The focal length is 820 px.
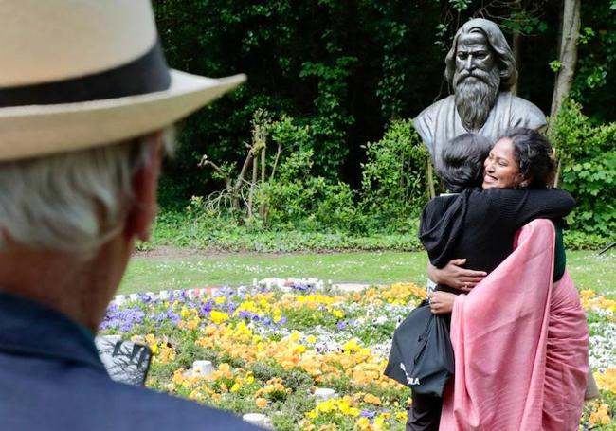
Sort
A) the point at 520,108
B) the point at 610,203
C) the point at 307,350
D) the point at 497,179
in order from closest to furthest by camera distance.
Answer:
the point at 497,179
the point at 520,108
the point at 307,350
the point at 610,203

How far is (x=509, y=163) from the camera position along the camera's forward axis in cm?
340

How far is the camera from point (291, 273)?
10.2 meters

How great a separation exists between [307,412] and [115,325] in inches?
106

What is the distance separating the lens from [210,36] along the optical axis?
1920 centimetres

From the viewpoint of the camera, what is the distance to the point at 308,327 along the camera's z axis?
701 cm

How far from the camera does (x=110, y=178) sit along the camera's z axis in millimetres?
873

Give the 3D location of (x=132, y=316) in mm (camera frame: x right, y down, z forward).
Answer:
(-1481, 854, 6926)

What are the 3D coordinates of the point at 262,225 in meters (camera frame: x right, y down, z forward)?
(-0.83, 0.19, 14.88)

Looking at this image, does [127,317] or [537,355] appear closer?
[537,355]

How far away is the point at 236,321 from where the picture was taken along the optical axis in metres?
6.91

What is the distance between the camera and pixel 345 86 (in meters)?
18.3

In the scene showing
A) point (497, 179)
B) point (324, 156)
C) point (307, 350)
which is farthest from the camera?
point (324, 156)

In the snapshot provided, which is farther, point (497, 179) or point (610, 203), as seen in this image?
point (610, 203)

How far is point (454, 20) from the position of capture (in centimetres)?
1795

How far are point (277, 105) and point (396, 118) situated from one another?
2990 millimetres

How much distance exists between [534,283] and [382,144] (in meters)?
12.3

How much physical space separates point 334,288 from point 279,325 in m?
1.81

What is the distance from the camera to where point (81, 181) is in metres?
0.85

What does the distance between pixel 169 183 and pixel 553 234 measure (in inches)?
675

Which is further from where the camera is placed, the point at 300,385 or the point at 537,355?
the point at 300,385

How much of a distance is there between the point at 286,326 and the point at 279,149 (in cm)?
995

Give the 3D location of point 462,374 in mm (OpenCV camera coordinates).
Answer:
(655, 673, 3477)
